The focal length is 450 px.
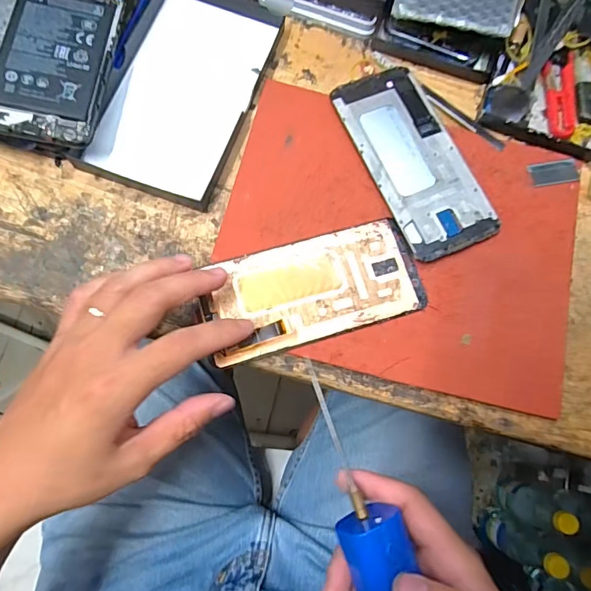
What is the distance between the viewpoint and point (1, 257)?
11.98 inches

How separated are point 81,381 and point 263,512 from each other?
292 millimetres

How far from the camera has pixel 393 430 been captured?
0.487 metres

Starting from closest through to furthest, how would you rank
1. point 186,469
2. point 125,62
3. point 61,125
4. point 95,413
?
point 95,413
point 61,125
point 125,62
point 186,469

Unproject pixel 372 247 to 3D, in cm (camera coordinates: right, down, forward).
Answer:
(5.5, -3.4, 31.7)

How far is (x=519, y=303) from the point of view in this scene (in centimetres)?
31.4

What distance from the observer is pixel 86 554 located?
0.399m

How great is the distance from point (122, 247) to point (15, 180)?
3.60 inches

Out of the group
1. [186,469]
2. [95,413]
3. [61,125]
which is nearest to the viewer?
[95,413]

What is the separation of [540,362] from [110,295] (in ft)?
0.914

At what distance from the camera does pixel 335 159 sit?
0.333m

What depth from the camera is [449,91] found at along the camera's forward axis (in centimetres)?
35.8

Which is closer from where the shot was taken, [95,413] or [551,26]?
[95,413]

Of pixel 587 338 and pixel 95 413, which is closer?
pixel 95 413

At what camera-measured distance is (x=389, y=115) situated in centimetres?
33.8

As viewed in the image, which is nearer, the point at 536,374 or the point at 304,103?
the point at 536,374

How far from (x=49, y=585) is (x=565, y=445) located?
1.494ft

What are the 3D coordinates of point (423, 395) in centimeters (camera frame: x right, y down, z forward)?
(8.7, 6.7, 30.1)

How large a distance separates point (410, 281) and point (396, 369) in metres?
0.063

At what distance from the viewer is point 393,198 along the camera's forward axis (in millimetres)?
322

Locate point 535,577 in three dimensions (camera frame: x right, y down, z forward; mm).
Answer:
(403, 474, 750)

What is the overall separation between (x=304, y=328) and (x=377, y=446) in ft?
0.786

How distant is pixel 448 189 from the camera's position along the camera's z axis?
327 millimetres
